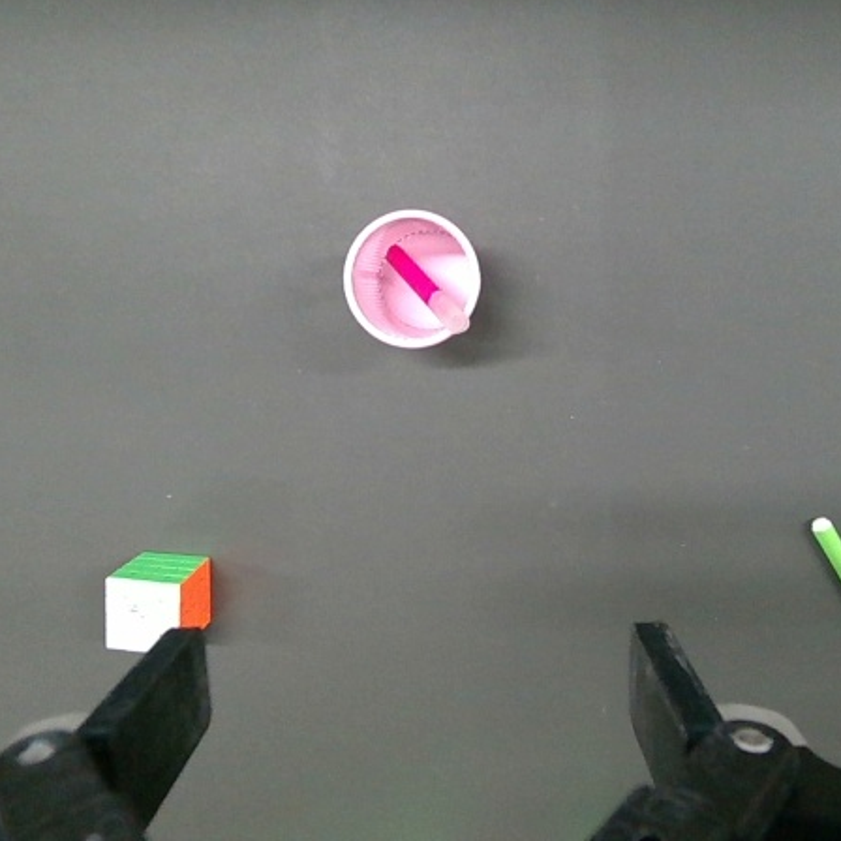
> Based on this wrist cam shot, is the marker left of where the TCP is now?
yes
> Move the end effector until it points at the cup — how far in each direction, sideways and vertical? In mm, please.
48 mm to the left, then 96 mm up
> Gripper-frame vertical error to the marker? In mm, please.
109 mm up
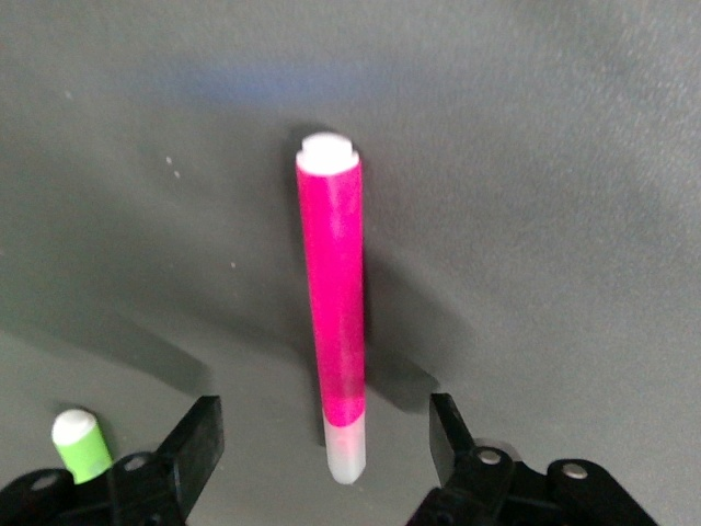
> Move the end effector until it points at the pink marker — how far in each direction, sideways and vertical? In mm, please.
5 mm to the right, then 53 mm up
